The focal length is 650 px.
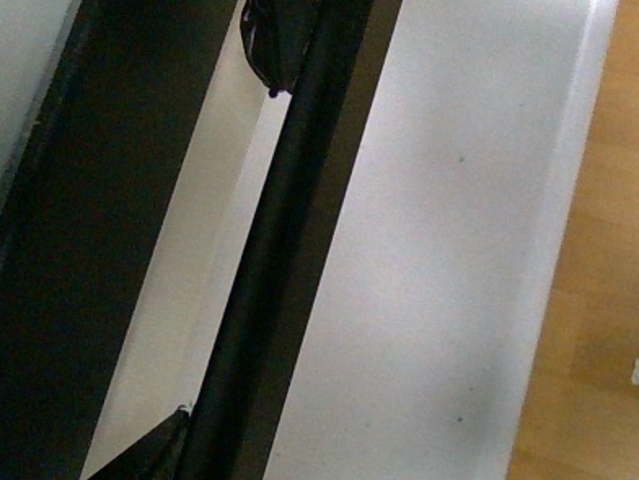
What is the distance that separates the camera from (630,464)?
0.843 m

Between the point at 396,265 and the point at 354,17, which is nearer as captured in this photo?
the point at 354,17

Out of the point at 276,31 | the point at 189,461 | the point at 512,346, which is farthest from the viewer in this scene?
the point at 512,346

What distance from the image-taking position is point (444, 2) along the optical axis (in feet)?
0.871

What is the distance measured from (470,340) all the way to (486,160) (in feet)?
0.223

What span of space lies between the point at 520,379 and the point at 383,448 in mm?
54

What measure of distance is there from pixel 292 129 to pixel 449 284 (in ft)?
0.499

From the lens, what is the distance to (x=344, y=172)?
10.0 centimetres

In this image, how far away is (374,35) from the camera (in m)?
0.098

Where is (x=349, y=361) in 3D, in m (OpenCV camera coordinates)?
(0.011, 0.045, 0.237)

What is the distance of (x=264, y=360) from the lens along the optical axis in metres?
0.091

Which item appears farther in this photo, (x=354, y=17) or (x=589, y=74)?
(x=589, y=74)

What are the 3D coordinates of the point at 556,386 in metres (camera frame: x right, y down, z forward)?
(0.342, 0.210, 0.896)

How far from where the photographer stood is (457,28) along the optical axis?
0.855 ft

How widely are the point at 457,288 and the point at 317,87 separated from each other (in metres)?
0.153

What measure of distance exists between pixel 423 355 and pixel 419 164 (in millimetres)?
73

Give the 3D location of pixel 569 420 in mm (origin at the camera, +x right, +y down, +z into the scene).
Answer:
(356, 257, 880)

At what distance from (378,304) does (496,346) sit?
0.150 feet

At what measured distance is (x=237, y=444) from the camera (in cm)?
8.9

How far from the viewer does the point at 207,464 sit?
8.8 cm

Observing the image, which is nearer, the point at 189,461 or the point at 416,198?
the point at 189,461

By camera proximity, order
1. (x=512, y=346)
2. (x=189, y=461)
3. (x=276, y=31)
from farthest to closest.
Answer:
(x=512, y=346) > (x=276, y=31) > (x=189, y=461)

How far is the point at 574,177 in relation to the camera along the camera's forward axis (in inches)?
9.34
